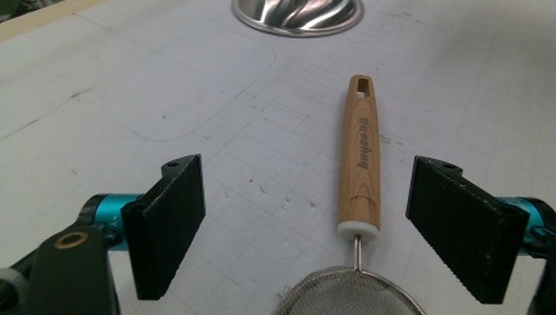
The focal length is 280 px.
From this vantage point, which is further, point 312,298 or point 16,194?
point 16,194

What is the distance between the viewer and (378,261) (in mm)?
142

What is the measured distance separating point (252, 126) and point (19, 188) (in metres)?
0.14

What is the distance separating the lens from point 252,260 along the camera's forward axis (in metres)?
0.14

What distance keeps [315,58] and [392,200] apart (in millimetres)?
148

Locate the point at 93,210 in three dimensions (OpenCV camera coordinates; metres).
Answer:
(-0.049, 0.014, 0.075)

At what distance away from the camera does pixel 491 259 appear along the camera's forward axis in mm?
66

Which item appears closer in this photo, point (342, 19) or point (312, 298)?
point (312, 298)

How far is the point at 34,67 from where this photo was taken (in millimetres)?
240

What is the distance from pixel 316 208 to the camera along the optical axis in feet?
0.53

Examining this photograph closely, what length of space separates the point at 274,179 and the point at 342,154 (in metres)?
0.04

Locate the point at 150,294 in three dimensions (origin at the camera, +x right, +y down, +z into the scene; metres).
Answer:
(-0.032, 0.034, 0.070)

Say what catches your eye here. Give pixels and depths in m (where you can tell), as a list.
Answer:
- mesh bowl (350,293)
- strainer (359,197): 0.146 m

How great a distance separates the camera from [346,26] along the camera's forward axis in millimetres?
287

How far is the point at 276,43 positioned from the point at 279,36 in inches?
0.59

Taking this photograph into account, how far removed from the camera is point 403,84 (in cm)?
23.3

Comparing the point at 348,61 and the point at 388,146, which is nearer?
the point at 388,146

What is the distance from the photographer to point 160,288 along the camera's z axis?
71 mm
